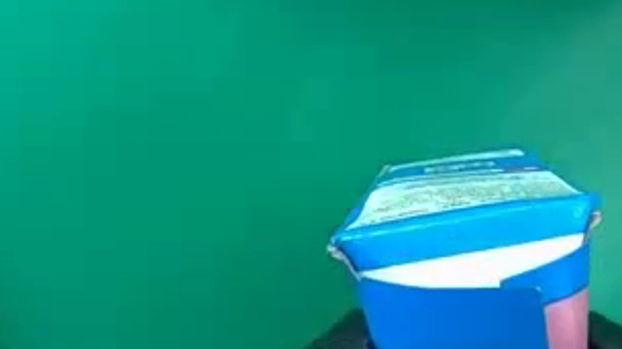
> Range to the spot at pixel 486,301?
8.3 centimeters
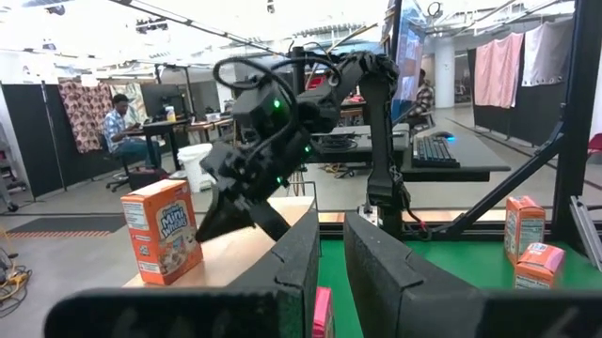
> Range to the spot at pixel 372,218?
81.7 centimeters
